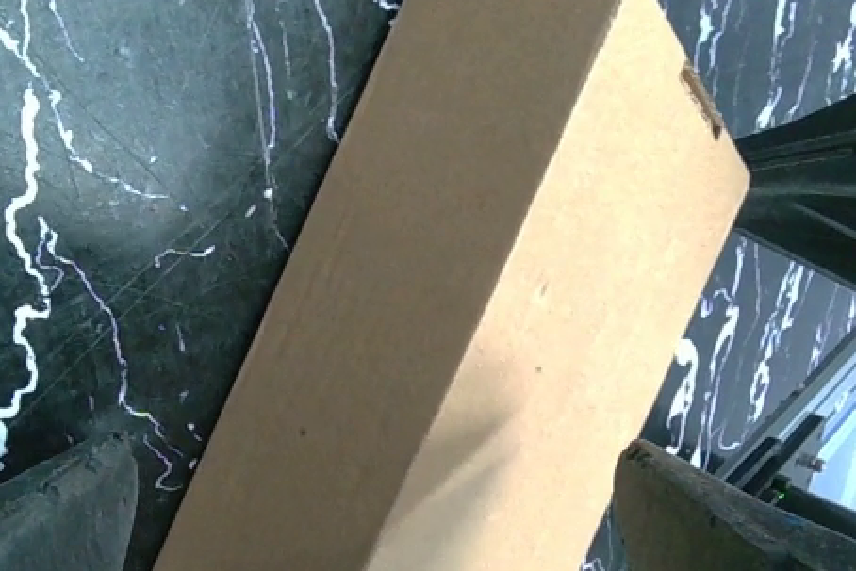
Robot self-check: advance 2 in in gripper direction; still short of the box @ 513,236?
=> nope
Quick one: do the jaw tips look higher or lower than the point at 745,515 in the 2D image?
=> higher
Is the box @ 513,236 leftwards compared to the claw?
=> nope
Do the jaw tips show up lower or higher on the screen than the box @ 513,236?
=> lower
